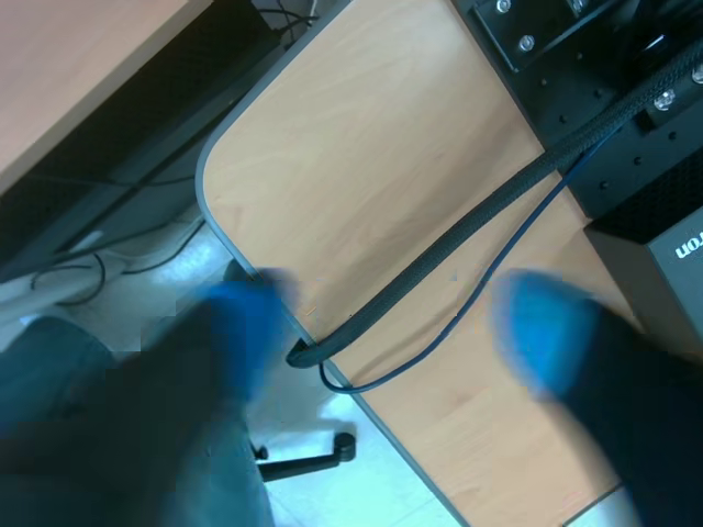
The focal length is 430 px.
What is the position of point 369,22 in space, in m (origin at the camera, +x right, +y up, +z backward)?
(0.010, 0.179, -0.308)

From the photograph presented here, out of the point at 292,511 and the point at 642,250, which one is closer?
the point at 642,250

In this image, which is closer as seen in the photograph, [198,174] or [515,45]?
[515,45]

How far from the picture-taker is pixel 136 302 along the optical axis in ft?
3.647

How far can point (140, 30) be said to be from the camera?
318 mm

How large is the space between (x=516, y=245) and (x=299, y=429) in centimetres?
104.5

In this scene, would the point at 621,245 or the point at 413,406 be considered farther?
the point at 413,406

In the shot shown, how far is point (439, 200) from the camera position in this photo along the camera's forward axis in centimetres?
33.7

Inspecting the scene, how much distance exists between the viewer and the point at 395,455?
124.4 cm

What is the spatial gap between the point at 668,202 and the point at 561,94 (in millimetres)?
106

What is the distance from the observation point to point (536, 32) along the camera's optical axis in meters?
0.295

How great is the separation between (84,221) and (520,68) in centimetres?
54.1

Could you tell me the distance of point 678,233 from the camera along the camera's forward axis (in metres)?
0.272

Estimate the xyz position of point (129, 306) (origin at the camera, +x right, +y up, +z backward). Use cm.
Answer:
(-58.6, -9.1, -111.3)

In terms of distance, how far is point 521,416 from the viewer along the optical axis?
1.240 feet

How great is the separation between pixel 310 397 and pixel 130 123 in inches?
35.71

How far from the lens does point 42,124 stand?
0.332 m
